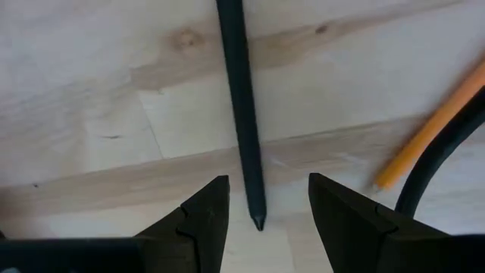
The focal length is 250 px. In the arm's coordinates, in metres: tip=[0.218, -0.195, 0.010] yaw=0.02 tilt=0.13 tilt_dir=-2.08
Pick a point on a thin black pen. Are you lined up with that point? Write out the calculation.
Thin black pen: pixel (242, 114)
Where the gripper would land: (266, 153)
Offset right in the image: about -0.013 m
Offset up in the image: about 0.023 m
Image right, in the arm's axes = (cos(yaw), sin(yaw)) = (cos(0.02), sin(0.02)) = (1.000, 0.020)
Image up, in the arm's axes = (-sin(yaw), cos(yaw)) = (-0.020, 1.000)
Move = offset right * image right + offset up * image up = -0.013 * (1.000, 0.020) + 0.023 * (-0.020, 1.000) = (-0.013, 0.023) m
Goal = tip + move = (0.218, -0.195) + (-0.013, 0.023) = (0.205, -0.172) m
Distance to move = sqrt((-0.013)^2 + 0.023^2) = 0.026 m
Lined up (within 0.02 m)? 0.026 >= 0.02, so no
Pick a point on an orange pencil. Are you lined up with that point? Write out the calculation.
Orange pencil: pixel (432, 136)
Where the gripper would land: (266, 153)
Offset right in the image: about 0.080 m
Offset up in the image: about 0.013 m
Image right, in the arm's axes = (cos(yaw), sin(yaw)) = (cos(0.02), sin(0.02)) = (1.000, 0.020)
Image up, in the arm's axes = (-sin(yaw), cos(yaw)) = (-0.020, 1.000)
Move = offset right * image right + offset up * image up = 0.080 * (1.000, 0.020) + 0.013 * (-0.020, 1.000) = (0.080, 0.015) m
Goal = tip + move = (0.218, -0.195) + (0.080, 0.015) = (0.298, -0.180) m
Distance to move = sqrt(0.080^2 + 0.015^2) = 0.081 m
Lined up (within 0.02 m)? 0.081 >= 0.02, so no
